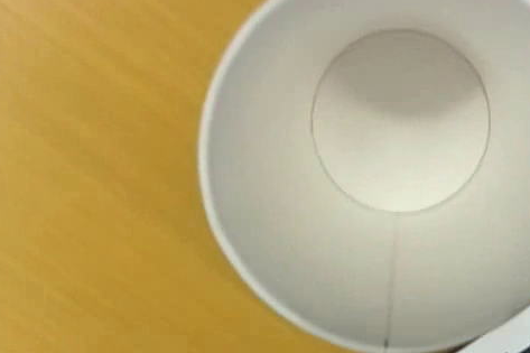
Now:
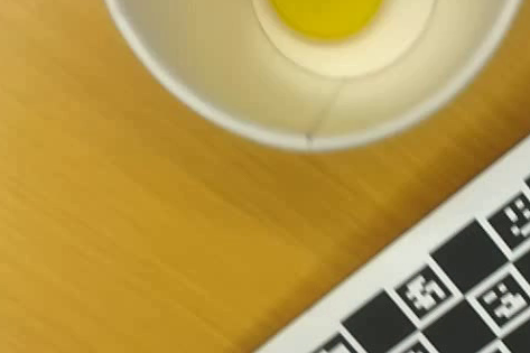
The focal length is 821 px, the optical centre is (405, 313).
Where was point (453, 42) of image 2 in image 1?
[509, 237]
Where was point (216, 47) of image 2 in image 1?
[290, 224]
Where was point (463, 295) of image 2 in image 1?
out of view
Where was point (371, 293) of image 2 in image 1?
out of view
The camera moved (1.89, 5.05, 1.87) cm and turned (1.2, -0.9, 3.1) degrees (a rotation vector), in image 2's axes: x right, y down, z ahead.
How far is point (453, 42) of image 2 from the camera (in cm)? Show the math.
Same point in image 1: (509, 237)
Lens distortion: small
Corrected for the turn = (509, 237) rotated by (-1.2, 0.9, -3.1) degrees = (518, 248)
Shift in y = 248 - 42 = 206 px
Pixels from centre = 248 - 313 = -65 px
Depth = (focal length × move down - pixels from centre × move ahead) / shift = (821 × 5.05 - (-65) × 1.87) / 206 = (4146.05 - (-121.55)) / 206 = 4267.6 / 206 = 20.7 cm
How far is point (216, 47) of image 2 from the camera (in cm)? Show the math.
Same point in image 1: (290, 224)
Lens distortion: small
Corrected for the turn = (290, 224) rotated by (-1.2, 0.9, -3.1) degrees = (299, 247)
Shift in y = 247 - 47 = 200 px
Pixels from centre = 247 - 313 = -66 px
Depth = (focal length × move down - pixels from centre × move ahead) / shift = (821 × 5.05 - (-66) × 1.87) / 200 = (4146.05 - (-123.42)) / 200 = 4269.47 / 200 = 21.3 cm
